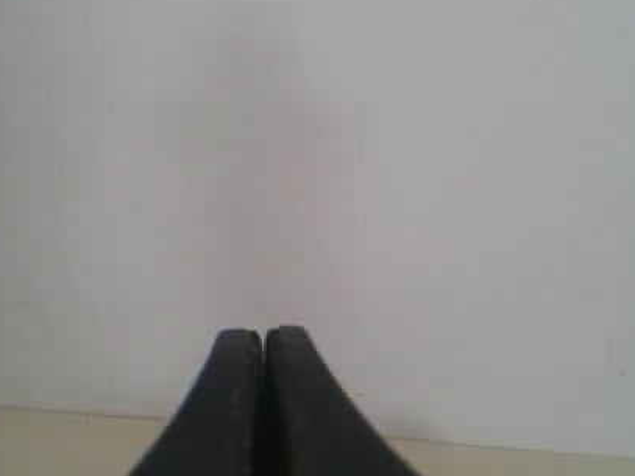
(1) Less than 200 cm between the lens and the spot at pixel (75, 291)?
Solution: Yes
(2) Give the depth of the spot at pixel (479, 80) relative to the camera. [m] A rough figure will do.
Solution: Roughly 0.58 m.
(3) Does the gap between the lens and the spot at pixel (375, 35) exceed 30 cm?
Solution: Yes
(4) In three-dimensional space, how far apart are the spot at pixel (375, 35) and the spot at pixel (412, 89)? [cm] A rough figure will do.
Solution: roughly 5 cm
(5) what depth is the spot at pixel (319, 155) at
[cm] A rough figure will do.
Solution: Close to 62 cm.
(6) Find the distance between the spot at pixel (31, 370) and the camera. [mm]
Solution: The camera is 787 mm from the spot at pixel (31, 370).
